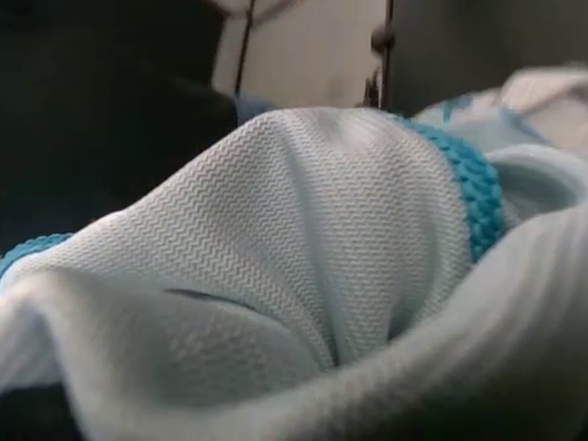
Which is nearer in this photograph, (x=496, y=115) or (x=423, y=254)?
(x=423, y=254)

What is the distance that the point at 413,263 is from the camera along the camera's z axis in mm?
78

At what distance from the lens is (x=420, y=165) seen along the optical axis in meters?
0.08

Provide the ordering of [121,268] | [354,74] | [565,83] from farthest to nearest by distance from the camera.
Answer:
[354,74] → [565,83] → [121,268]

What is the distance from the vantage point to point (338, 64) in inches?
70.74

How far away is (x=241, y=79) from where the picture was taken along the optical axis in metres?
2.37

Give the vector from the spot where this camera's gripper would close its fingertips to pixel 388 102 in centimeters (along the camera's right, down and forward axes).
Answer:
(11.9, -17.9, 42.9)

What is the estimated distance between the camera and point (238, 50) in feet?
8.15

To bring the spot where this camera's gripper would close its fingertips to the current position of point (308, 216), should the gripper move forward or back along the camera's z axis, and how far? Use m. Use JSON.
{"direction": "back", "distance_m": 0.028}

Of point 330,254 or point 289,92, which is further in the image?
point 289,92

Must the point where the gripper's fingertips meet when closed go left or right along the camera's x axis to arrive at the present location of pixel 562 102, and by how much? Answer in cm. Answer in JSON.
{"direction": "right", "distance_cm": 22.7}

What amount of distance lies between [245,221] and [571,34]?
0.47m

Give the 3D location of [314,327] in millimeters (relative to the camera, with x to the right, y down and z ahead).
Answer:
(4, 21, 76)

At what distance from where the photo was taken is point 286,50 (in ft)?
6.95

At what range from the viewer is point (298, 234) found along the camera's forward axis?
0.08 meters

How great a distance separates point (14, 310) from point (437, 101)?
1.669 ft

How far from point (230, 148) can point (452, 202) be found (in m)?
0.05

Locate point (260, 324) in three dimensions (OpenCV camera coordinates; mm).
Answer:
(-6, 18, 69)

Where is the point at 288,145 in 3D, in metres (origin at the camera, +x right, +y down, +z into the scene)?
(-0.001, -0.016, 0.083)

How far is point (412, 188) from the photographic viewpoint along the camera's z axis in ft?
0.26

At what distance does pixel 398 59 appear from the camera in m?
0.55

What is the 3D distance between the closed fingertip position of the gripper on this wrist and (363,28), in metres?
1.87

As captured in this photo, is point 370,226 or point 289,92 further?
point 289,92

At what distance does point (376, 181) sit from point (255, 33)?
2582 mm

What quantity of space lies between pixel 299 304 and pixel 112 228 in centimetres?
3.9

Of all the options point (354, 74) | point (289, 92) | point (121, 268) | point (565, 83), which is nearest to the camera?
point (121, 268)

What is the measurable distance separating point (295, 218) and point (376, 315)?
0.081 ft
